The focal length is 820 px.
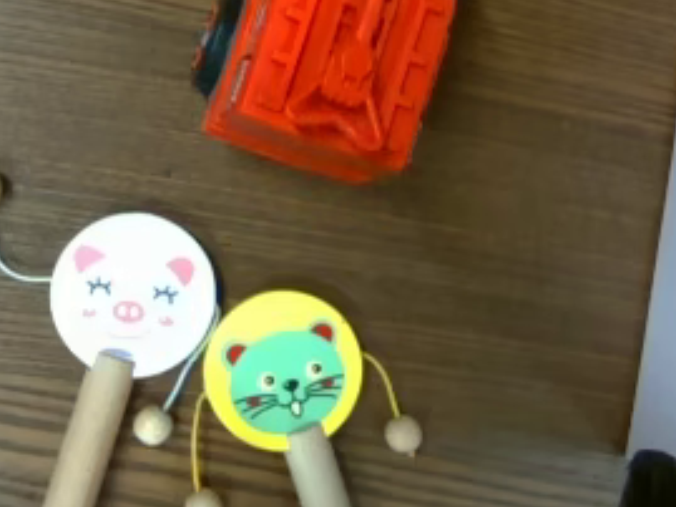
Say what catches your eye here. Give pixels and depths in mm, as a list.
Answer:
- red toy truck [345,1]: 193 mm

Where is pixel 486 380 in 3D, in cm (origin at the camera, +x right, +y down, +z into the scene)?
(4.8, 4.2, 28.4)

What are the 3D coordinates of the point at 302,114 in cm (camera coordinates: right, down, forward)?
(-0.9, -3.4, 19.5)

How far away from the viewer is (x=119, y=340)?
9.55 inches

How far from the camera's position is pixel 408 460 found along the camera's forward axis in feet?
0.91

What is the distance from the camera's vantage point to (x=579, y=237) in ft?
0.95

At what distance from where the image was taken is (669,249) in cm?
29.0

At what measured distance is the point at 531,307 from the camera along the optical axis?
0.29 metres

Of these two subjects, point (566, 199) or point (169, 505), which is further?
point (566, 199)

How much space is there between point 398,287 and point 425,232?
0.067 ft

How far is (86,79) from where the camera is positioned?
24.4cm

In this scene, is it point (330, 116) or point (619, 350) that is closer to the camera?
point (330, 116)

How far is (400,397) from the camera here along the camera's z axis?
276 millimetres

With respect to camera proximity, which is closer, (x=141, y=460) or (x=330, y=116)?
(x=330, y=116)

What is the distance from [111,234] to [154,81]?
0.165ft

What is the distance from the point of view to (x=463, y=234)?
10.97 inches

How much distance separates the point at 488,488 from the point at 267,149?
0.467 feet

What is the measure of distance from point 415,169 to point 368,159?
0.07 metres
